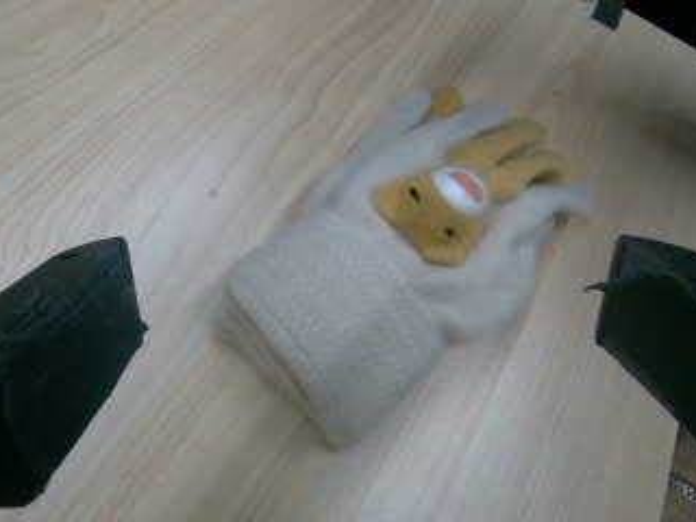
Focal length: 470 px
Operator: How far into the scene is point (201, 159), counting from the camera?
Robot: 22.3 cm
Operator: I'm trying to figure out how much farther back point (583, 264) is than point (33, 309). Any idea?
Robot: 18.7 cm
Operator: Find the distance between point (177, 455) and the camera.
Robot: 16.4 cm
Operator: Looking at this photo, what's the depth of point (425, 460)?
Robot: 18.4 cm
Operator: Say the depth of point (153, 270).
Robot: 19.3 cm
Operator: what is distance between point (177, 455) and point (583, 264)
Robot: 21.3 cm
